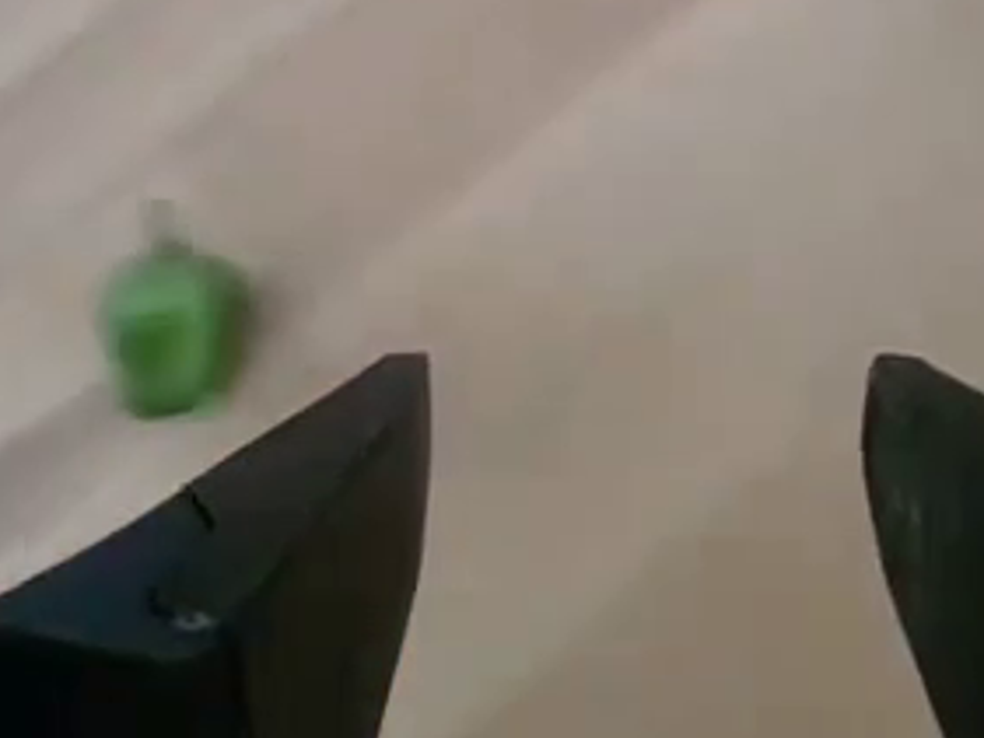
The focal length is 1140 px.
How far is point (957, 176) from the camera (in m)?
0.26
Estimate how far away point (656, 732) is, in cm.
25.1
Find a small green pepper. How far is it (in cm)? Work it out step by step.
Location: (173, 299)
Edges: (122, 403), (216, 259)
Size in the image = √((216 − 122)² + (403 − 259)²) = 172 px
Real size ≈ 3.4 cm
Distance = focal length × real size / size in the image = 1140 × 3.4 / 172 = 22.5 cm
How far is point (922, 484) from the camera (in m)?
0.09
